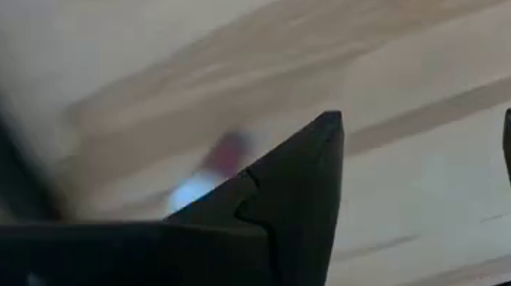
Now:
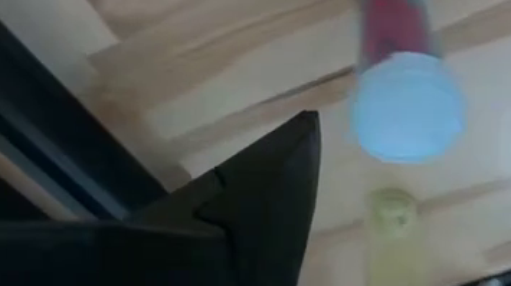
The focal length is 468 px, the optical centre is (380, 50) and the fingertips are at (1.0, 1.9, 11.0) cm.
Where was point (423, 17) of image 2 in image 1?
[235, 157]
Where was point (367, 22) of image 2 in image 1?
[209, 154]
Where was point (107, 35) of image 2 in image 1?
[79, 145]
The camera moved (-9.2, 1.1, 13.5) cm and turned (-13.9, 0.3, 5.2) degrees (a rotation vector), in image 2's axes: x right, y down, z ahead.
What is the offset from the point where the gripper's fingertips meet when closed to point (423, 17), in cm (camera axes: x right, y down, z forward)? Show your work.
Same point in image 1: (235, 157)
Lens distortion: small
Corrected for the turn = (235, 157) rotated by (13.9, -0.3, -5.2) degrees = (241, 54)
Shift in x = 241 - 423 = -182 px
Pixels from centre = 241 - 380 = -139 px
Depth = (focal length * move right - pixels from centre * move ahead) / shift = (468 * (-9.2) - (-139) * 13.5) / (-182) = (-4305.6 - (-1876.5)) / (-182) = -2429.1 / (-182) = 13.3 cm
Right of the camera = (x - centre x) * depth / focal length = (423 - 380) * 13.3 / 468 = 1.2 cm
Down from the camera = (y - centre y) * depth / focal length = (17 - 50) * 13.3 / 468 = -0.9 cm
Offset = (right, down, depth) - fingertips = (1.2, -0.9, 13.3) - (1.0, 1.9, 11.0) = (0.2, -2.8, 2.3) cm
Between the fingers? no
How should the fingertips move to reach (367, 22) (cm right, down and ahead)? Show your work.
Same point in image 1: (209, 154)
Lens distortion: small
Corrected for the turn = (209, 154) rotated by (13.9, -0.3, -5.2) degrees = (216, 54)
Shift in x = 216 - 367 = -151 px
Pixels from centre = 216 - 380 = -164 px
Depth = (focal length * move right - pixels from centre * move ahead) / shift = (468 * (-9.2) - (-164) * 13.5) / (-151) = (-4305.6 - (-2214)) / (-151) = -2091.6 / (-151) = 13.9 cm
Right of the camera = (x - centre x) * depth / focal length = (367 - 380) * 13.9 / 468 = -0.4 cm
Down from the camera = (y - centre y) * depth / focal length = (22 - 50) * 13.9 / 468 = -0.8 cm
Offset = (right, down, depth) - fingertips = (-0.4, -0.8, 13.9) - (1.0, 1.9, 11.0) = (-1.4, -2.7, 2.9) cm
Between the fingers? no
